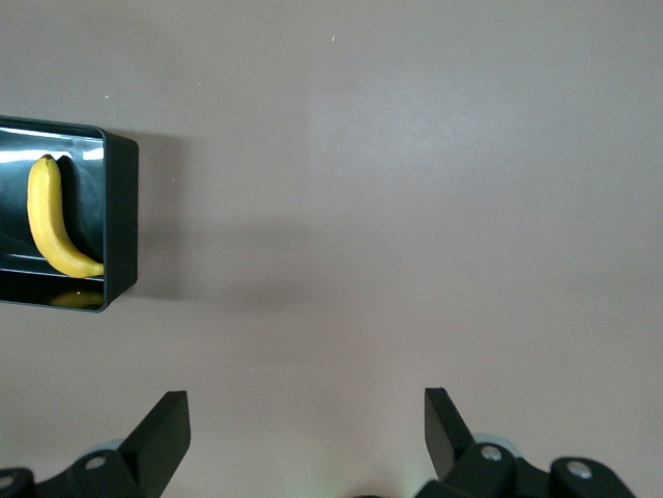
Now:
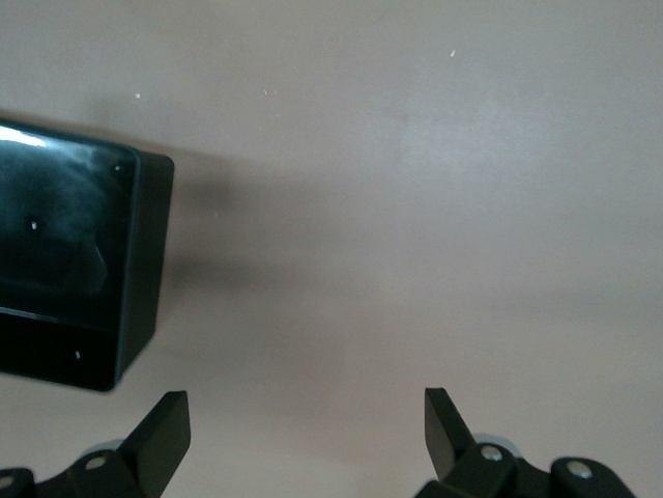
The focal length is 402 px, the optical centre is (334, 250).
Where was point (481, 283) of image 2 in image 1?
[385, 218]
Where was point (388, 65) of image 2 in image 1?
[291, 55]
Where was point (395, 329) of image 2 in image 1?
[322, 261]
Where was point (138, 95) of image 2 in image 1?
[107, 97]
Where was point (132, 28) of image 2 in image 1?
[98, 47]
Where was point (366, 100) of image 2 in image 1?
[278, 83]
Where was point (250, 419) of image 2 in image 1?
[217, 347]
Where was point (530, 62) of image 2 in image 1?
[399, 42]
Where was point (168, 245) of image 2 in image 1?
[140, 210]
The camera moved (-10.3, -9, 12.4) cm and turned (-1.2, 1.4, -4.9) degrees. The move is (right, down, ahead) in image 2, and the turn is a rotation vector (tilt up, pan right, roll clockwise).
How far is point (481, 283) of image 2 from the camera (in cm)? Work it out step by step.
Match in image 1: (385, 218)
Lens distortion: small
Without the rotation = (385, 218) rotated by (1.2, -1.4, 4.9) degrees = (378, 214)
Shift in x = 378 − 481 = -103 px
Pixels from centre = 378 − 334 = 44 px
Depth = (focal length × move right − pixels from centre × move ahead) / shift = (402 × (-10.3) − 44 × 12.4) / (-103) = (-4140.6 − 545.6) / (-103) = -4686.2 / (-103) = 45.5 cm
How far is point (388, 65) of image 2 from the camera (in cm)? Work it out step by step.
Match in image 1: (291, 55)
Lens distortion: small
Without the rotation = (291, 55) rotated by (1.2, -1.4, 4.9) degrees = (298, 41)
Shift in x = 298 − 388 = -90 px
Pixels from centre = 298 − 334 = -36 px
Depth = (focal length × move right − pixels from centre × move ahead) / shift = (402 × (-10.3) − (-36) × 12.4) / (-90) = (-4140.6 − (-446.4)) / (-90) = -3694.2 / (-90) = 41.0 cm
